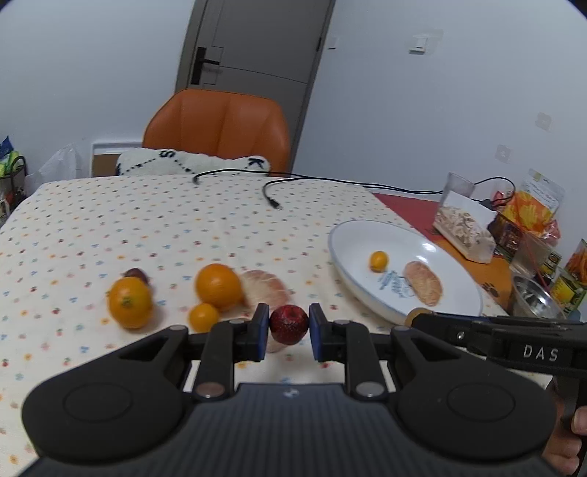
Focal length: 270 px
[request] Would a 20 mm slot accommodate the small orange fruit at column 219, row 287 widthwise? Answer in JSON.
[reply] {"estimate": false}
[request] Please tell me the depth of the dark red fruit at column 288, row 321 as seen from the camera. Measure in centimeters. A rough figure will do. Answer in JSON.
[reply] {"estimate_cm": 14}
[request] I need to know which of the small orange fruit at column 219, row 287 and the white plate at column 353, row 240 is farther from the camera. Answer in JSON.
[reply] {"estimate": "white plate"}
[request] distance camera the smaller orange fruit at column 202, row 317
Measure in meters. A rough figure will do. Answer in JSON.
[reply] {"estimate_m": 0.19}
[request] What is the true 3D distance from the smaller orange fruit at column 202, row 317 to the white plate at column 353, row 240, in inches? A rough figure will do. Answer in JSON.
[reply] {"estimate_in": 9}
